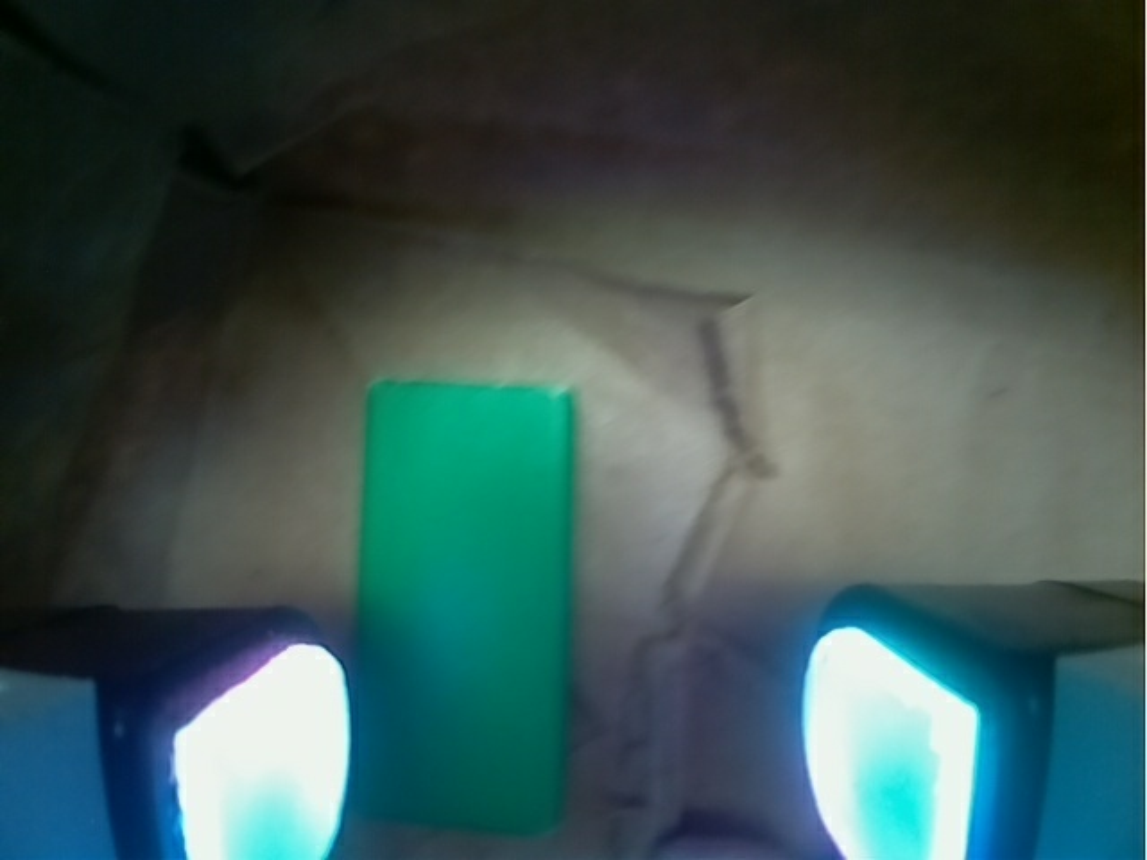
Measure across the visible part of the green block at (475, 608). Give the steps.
True size ≈ 3.4 cm
Edges: (358, 605), (568, 611)
Size in pixels = sqrt((568 - 358)^2 + (611 - 605)^2) = 210 px
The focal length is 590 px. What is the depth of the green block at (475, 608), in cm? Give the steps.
Depth = focal length * true size / size in pixels = 590 * 3.4 / 210 = 9.6 cm
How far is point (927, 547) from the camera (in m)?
0.09
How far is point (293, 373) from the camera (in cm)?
10.3
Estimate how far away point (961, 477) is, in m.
0.09
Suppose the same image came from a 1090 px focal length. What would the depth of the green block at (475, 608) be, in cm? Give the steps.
Depth = focal length * true size / size in pixels = 1090 * 3.4 / 210 = 17.6 cm
